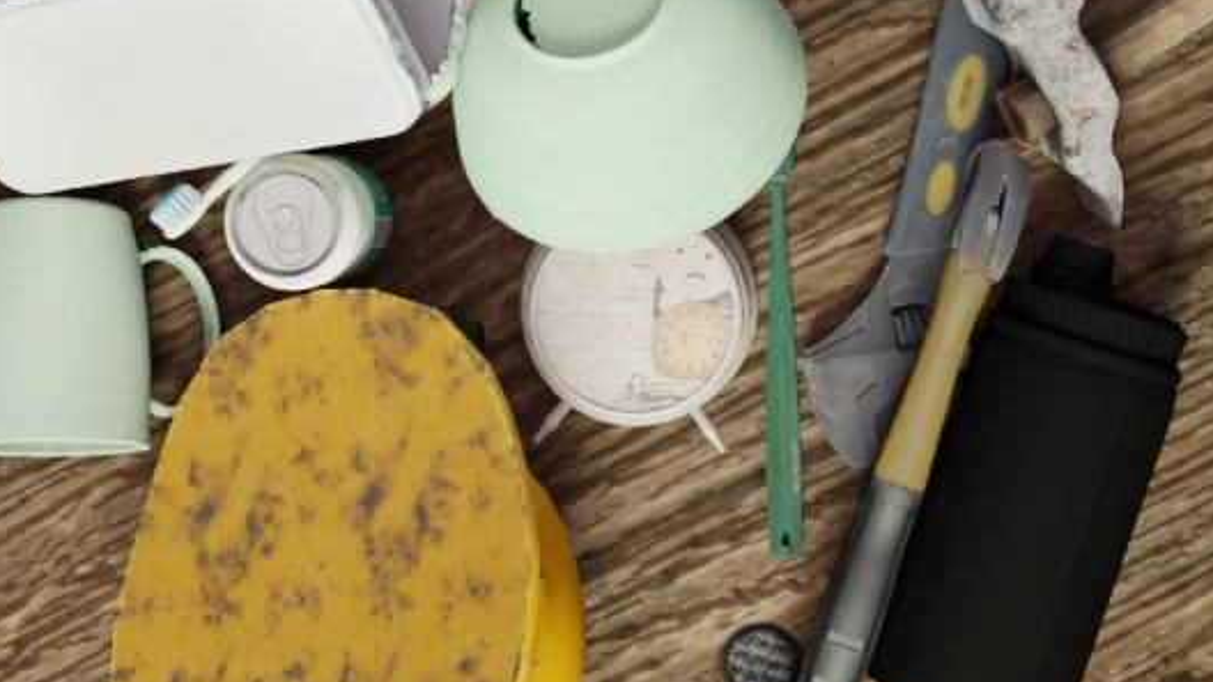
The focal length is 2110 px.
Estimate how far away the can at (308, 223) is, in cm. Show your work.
Edge pixels: (223, 223), (392, 223)
Real size parallel to the image plane ≈ 7.0 cm
Apparent size = 392 - 223 = 169 px
Distance from the camera = focal length · real size / apparent size = 2110 · 7.0 / 169 = 87.4 cm
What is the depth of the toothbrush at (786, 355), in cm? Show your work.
Edge pixels: (783, 159), (783, 557)
Real size parallel to the image plane ≈ 17.3 cm
Apparent size = 557 - 159 = 398 px
Distance from the camera = focal length · real size / apparent size = 2110 · 17.3 / 398 = 91.7 cm
